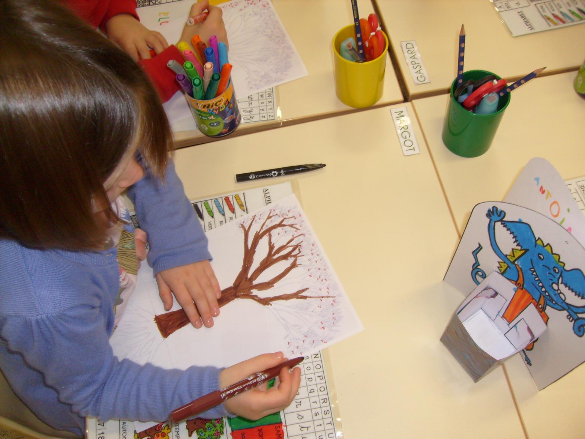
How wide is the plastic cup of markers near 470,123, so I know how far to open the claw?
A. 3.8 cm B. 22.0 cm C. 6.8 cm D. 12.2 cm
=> C
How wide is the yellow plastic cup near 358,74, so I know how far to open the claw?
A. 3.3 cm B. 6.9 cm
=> B
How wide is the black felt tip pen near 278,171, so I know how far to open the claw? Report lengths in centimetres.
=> 1.1 cm
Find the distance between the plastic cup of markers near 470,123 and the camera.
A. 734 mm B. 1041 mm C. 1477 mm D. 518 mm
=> A
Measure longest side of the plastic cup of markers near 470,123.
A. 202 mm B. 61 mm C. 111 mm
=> C
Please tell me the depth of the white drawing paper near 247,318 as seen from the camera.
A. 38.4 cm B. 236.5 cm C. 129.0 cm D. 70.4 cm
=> D
